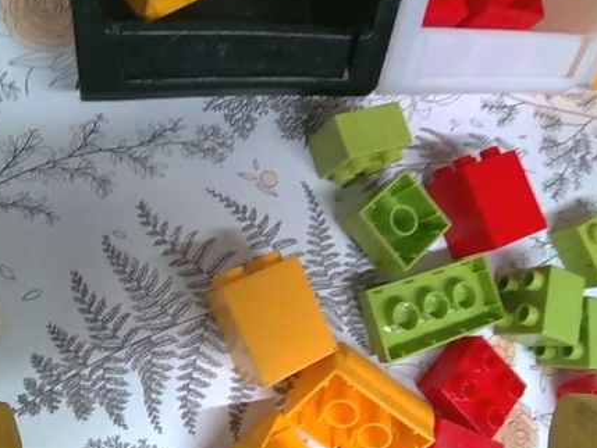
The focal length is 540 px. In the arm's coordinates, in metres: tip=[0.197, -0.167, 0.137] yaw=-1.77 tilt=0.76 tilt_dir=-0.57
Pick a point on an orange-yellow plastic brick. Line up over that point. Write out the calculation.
Orange-yellow plastic brick: pixel (344, 401)
Spot straight below the gripper: (176, 389)
Gap right in the picture ~ 0.057 m
Gap up in the picture ~ -0.004 m
Picture right, in the arm's axes = (cos(yaw), sin(yaw)) = (cos(-1.77), sin(-1.77)) = (-0.198, -0.980)
Picture up, in the arm's axes = (-sin(yaw), cos(yaw)) = (0.980, -0.198)
Move = gap right * picture right + gap up * picture up = 0.057 * (-0.198, -0.980) + (-0.004) * (0.980, -0.198) = (-0.015, -0.055) m
New position = tip + move = (0.197, -0.167) + (-0.015, -0.055) = (0.182, -0.222) m
Length of the move = sqrt((-0.015)**2 + (-0.055)**2) = 0.057 m
Lined up already (within 0.02 m)? 0.057 >= 0.02, so no
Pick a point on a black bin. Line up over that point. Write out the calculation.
Black bin: pixel (217, 43)
Spot straight below the gripper: (176, 389)
Gap right in the picture ~ 0.004 m
Gap up in the picture ~ 0.124 m
Picture right, in the arm's axes = (cos(yaw), sin(yaw)) = (cos(-1.77), sin(-1.77)) = (-0.198, -0.980)
Picture up, in the arm's axes = (-sin(yaw), cos(yaw)) = (0.980, -0.198)
Move = gap right * picture right + gap up * picture up = 0.004 * (-0.198, -0.980) + 0.124 * (0.980, -0.198) = (0.121, -0.028) m
New position = tip + move = (0.197, -0.167) + (0.121, -0.028) = (0.318, -0.195) m
Length of the move = sqrt(0.121**2 + (-0.028)**2) = 0.124 m
Lined up already (within 0.02 m)? 0.124 >= 0.02, so no
